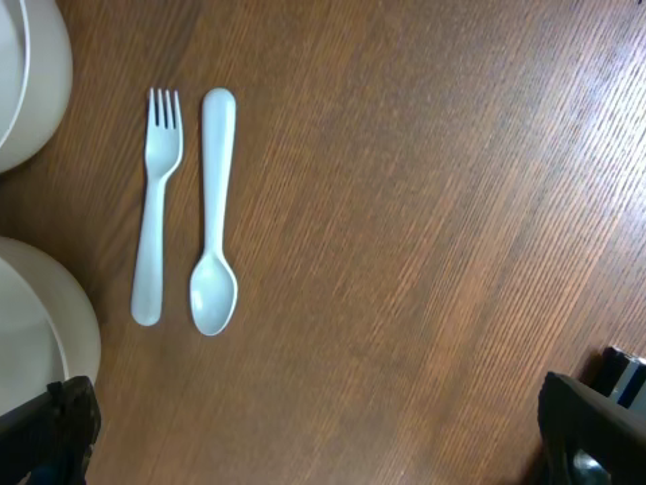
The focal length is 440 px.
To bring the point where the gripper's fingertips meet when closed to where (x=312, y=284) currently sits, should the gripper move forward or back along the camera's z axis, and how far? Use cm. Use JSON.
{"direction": "forward", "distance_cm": 20.0}

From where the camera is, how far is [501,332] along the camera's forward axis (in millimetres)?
288

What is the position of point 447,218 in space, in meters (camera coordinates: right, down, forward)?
(0.079, -0.015, 0.280)

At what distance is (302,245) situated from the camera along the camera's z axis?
0.956ft

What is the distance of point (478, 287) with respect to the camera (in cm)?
28.5

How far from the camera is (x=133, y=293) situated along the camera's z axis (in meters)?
0.303

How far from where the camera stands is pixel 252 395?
31.2 cm

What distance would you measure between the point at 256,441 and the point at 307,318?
0.103 meters

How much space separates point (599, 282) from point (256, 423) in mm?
249

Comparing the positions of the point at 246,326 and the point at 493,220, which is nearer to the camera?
the point at 493,220

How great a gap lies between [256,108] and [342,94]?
5.6cm

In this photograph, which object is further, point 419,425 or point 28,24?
point 419,425

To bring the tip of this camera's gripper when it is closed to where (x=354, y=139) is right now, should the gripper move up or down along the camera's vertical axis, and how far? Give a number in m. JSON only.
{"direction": "up", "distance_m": 0.100}

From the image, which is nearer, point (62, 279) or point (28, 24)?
point (28, 24)

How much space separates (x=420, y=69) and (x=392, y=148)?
1.97 inches

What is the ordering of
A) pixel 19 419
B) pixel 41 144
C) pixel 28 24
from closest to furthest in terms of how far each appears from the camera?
1. pixel 19 419
2. pixel 28 24
3. pixel 41 144

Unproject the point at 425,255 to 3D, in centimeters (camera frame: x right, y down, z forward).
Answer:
(6.6, 0.8, 28.5)

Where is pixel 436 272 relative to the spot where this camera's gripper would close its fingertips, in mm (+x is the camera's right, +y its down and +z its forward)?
(77, -15, 191)

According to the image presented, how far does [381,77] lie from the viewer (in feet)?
0.885

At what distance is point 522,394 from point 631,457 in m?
0.248

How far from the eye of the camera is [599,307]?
0.917ft

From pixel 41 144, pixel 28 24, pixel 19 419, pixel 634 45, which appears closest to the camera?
pixel 19 419

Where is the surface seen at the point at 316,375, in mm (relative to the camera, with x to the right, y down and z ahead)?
(-4, 93, 305)

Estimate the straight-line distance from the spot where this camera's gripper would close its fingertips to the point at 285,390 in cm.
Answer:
22.7

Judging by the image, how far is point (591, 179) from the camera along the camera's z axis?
0.268 meters

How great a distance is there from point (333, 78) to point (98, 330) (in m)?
0.245

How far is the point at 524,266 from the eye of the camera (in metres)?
0.280
